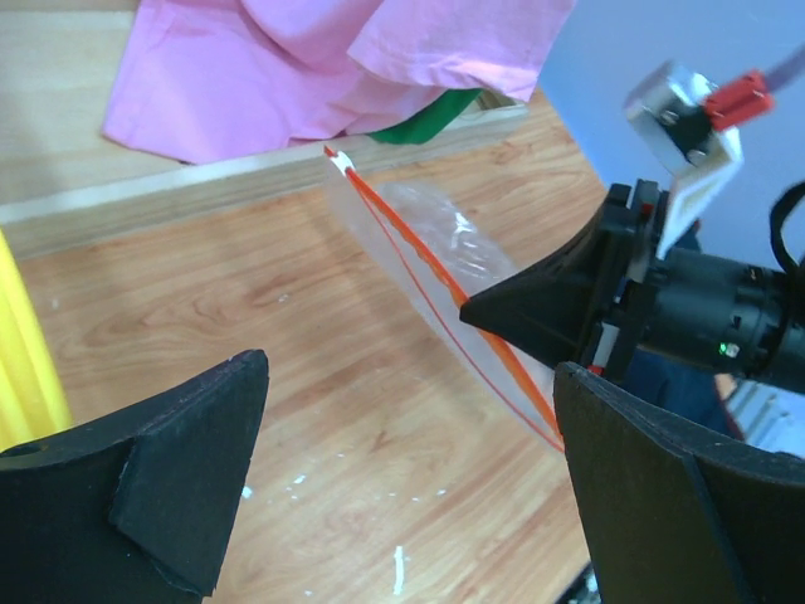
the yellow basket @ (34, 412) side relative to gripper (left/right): left
